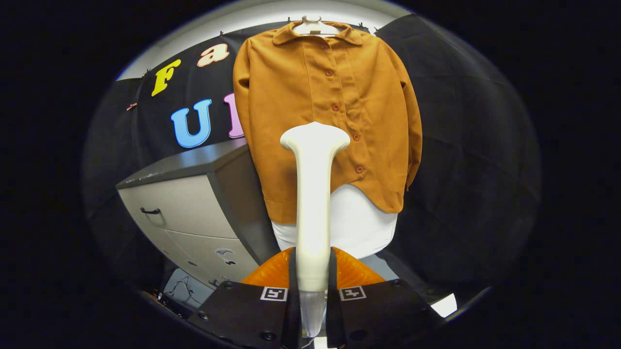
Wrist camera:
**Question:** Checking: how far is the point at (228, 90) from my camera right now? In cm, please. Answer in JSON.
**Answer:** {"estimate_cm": 65.9}

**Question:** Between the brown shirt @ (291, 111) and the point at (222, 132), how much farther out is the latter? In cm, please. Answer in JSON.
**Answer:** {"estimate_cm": 46.0}

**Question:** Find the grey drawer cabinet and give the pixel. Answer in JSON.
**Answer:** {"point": [194, 203]}

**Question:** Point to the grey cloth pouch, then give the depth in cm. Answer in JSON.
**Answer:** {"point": null, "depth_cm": null}

